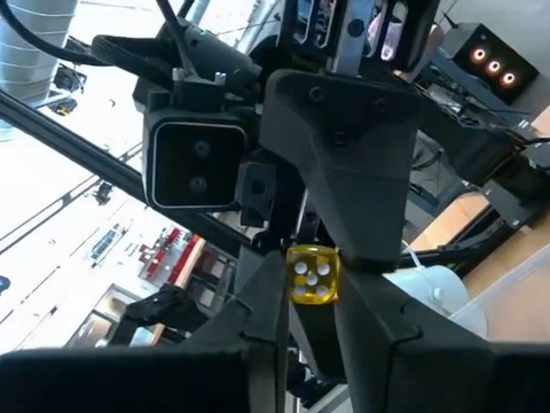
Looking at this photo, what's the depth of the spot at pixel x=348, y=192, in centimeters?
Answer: 11.7 cm
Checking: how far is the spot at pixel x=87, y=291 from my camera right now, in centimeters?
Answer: 451.5 cm
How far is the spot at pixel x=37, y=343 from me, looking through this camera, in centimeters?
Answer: 392.2 cm
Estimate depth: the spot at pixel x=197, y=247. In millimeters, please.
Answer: 4765 mm
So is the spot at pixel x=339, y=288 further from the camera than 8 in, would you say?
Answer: no
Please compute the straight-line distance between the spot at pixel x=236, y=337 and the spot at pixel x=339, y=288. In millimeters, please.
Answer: 42 mm
